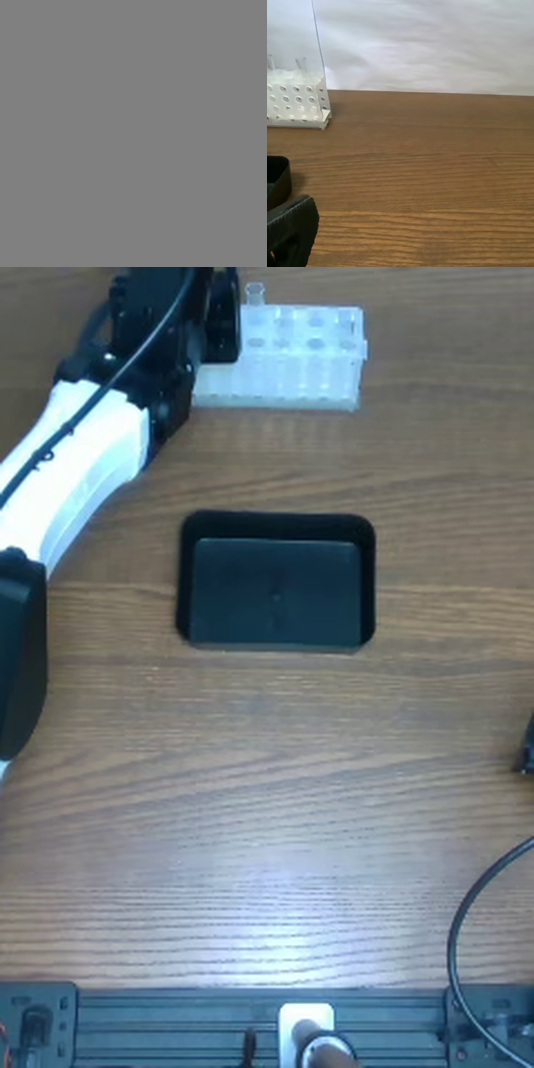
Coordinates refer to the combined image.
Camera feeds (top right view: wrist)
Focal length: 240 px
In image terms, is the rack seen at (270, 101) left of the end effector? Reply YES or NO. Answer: YES
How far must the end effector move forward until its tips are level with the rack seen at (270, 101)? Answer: 29.0 centimetres
